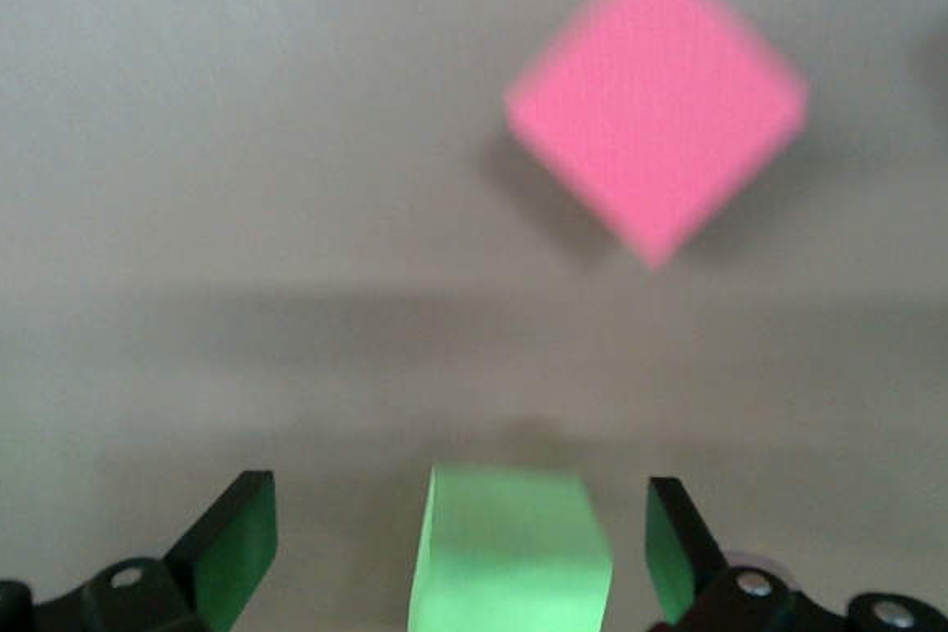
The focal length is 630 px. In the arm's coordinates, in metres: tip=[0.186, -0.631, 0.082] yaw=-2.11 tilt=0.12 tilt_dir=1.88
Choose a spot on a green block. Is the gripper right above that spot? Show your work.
Green block: at (512, 556)
Going straight down, the gripper lands at: (493, 387)
Gap right in the picture ≈ 0.012 m
Gap up in the picture ≈ -0.023 m
Picture right, in the arm's axes = (cos(yaw), sin(yaw)) = (cos(-2.11), sin(-2.11)) = (-0.513, -0.858)
Picture up, in the arm's axes = (-sin(yaw), cos(yaw)) = (0.858, -0.513)
Move = gap right × picture right + gap up × picture up = 0.012 × (-0.513, -0.858) + (-0.023) × (0.858, -0.513) = (-0.026, 0.002) m
Target = tip + move = (0.186, -0.631) + (-0.026, 0.002) = (0.160, -0.629) m
Length of the move = √((-0.026)² + 0.002²) = 0.026 m
Lined up (within 0.02 m)? 0.026 ≥ 0.02, so no
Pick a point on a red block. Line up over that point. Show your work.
Red block: at (657, 100)
Going straight down, the gripper lands at: (493, 387)
Gap right in the picture ≈ 0.052 m
Gap up in the picture ≈ 0.104 m
Picture right, in the arm's axes = (cos(yaw), sin(yaw)) = (cos(-2.11), sin(-2.11)) = (-0.513, -0.858)
Picture up, in the arm's axes = (-sin(yaw), cos(yaw)) = (0.858, -0.513)
Move = gap right × picture right + gap up × picture up = 0.052 × (-0.513, -0.858) + 0.104 × (0.858, -0.513) = (0.063, -0.098) m
Target = tip + move = (0.186, -0.631) + (0.063, -0.098) = (0.249, -0.729) m
Length of the move = √(0.063² + (-0.098)²) = 0.117 m
Lined up before moving (within 0.02 m)? 0.117 ≥ 0.02, so no
